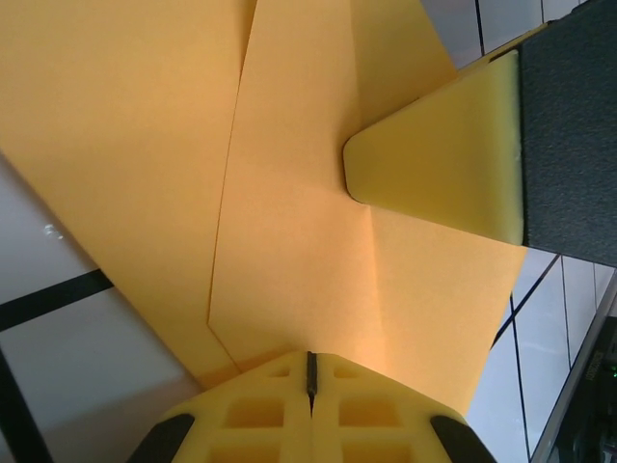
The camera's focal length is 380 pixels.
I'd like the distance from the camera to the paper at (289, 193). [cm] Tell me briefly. About 9.3 cm.
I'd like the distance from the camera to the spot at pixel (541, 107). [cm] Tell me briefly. About 6.2 cm.
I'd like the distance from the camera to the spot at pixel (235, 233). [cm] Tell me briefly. About 8.5 cm.
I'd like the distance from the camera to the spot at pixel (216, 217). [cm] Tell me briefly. About 8.2 cm.
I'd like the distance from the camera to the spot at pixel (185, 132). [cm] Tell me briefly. About 7.7 cm.
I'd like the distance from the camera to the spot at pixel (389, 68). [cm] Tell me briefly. About 10.8 cm.
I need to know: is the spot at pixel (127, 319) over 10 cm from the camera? no
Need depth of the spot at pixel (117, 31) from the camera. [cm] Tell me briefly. Looks like 6.8 cm.
